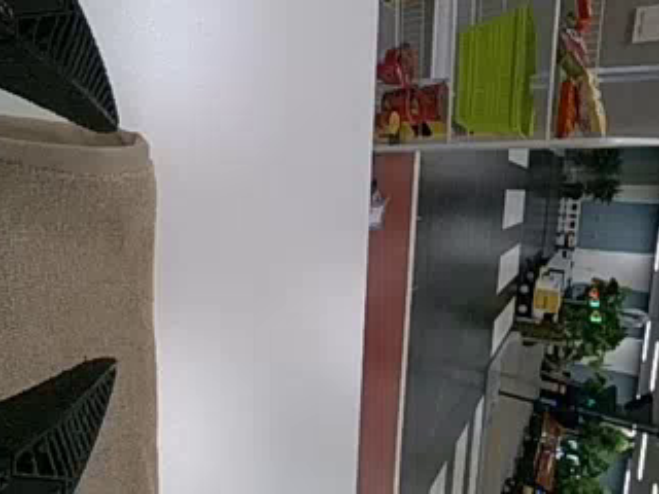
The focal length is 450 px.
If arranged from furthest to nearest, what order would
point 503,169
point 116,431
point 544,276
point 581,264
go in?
point 581,264 > point 544,276 > point 503,169 > point 116,431

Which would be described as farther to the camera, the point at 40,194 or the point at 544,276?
the point at 544,276

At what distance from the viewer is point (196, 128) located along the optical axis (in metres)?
0.315

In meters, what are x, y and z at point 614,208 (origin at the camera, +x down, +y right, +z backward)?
(-0.865, 6.421, -10.537)

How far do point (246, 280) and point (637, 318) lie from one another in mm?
11887

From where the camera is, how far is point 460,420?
518.8 cm

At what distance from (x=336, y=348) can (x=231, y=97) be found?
0.324 m

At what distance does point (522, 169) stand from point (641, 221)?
4885mm

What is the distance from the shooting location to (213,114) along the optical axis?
0.329 m

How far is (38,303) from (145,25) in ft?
0.590

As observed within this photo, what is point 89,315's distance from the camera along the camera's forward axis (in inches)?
9.95

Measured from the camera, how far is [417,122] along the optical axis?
5.121 ft

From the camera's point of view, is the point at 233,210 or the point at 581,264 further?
the point at 581,264

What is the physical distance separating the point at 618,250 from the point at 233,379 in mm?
11902

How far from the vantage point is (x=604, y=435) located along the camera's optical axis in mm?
9082

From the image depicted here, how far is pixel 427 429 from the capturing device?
13.367ft

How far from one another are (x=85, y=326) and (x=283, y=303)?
20.7 cm

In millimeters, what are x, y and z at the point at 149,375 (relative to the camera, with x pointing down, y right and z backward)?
(86, -120, -287)

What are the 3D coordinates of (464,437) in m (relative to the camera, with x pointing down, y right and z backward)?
(2.256, 1.584, -5.400)

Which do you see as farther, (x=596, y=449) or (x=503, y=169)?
(x=596, y=449)

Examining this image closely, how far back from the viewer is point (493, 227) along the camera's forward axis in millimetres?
5845

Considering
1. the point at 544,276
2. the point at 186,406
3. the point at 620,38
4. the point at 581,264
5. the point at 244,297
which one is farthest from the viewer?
the point at 581,264

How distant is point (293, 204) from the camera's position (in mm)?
434
